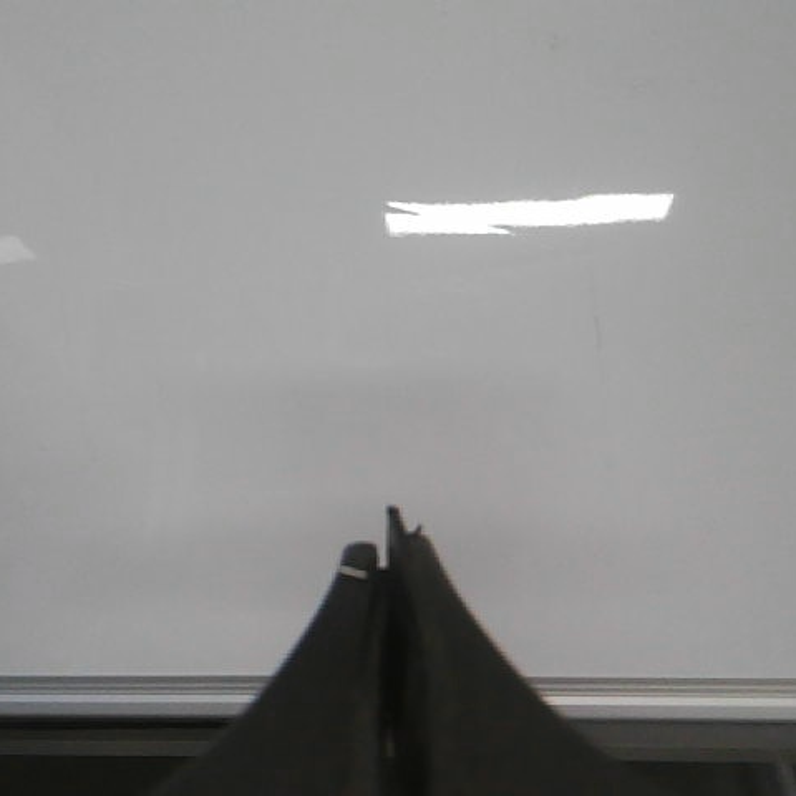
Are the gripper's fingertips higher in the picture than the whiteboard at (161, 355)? no
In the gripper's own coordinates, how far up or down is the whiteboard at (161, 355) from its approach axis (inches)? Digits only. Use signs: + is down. +1.8
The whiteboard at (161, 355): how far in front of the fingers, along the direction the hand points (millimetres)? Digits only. 244
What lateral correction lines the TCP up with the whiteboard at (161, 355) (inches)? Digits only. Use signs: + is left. +3.9
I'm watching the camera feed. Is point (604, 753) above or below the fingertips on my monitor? below
